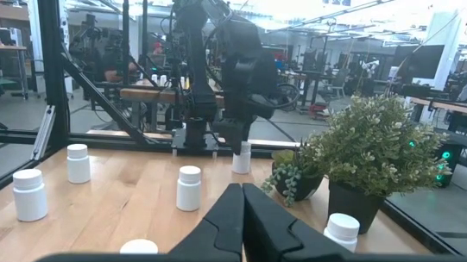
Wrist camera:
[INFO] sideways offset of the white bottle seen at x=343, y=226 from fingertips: 15.1cm to the right
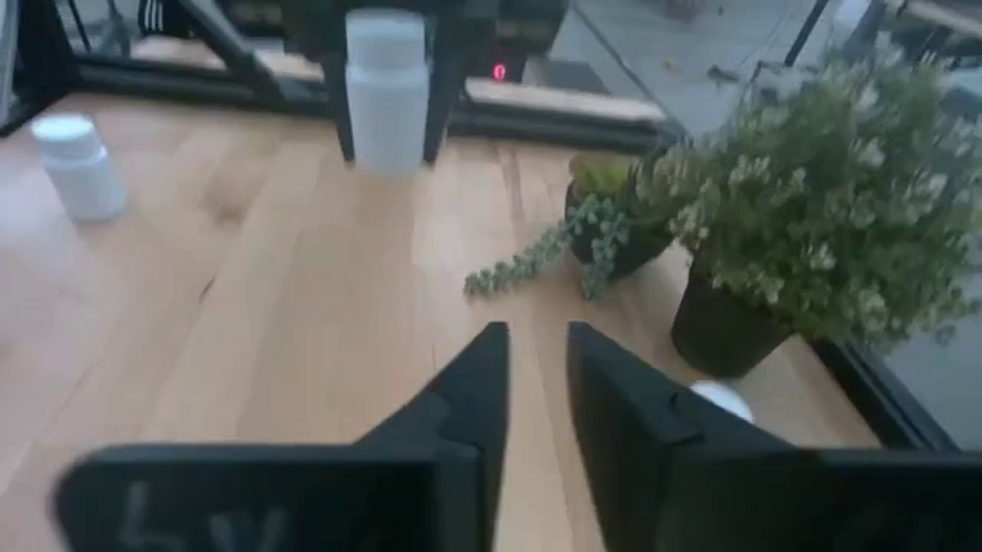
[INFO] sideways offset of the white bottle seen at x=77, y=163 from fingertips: 31.2cm to the left
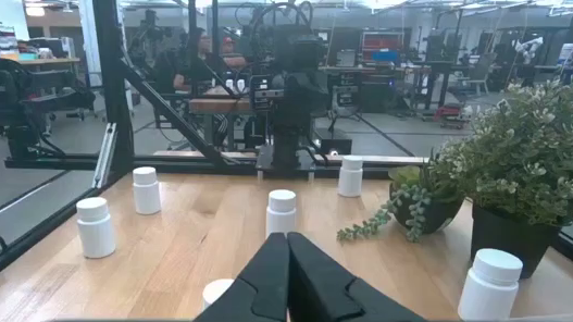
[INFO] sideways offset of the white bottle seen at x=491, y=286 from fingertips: 20.9cm to the right
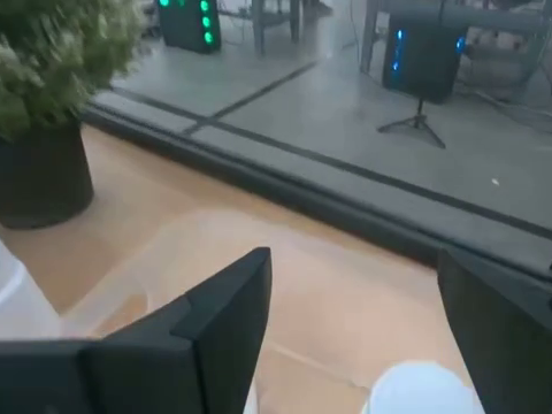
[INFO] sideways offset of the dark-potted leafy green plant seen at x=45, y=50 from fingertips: 14.6cm to the left
